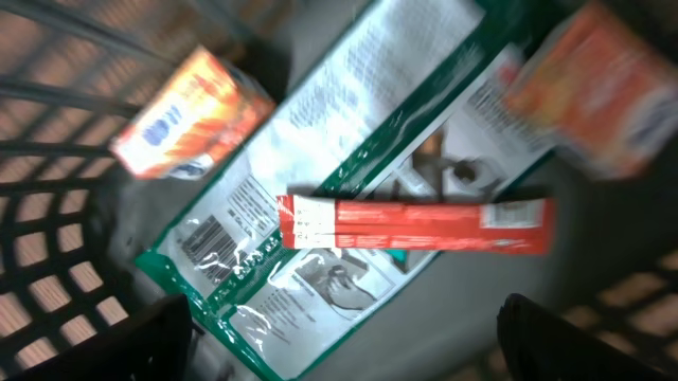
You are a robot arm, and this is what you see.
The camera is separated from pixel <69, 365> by 6 cm.
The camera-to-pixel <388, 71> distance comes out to 20 cm.
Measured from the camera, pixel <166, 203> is 23 cm away.
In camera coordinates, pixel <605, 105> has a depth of 17 cm.
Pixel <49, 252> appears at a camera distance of 21 cm.
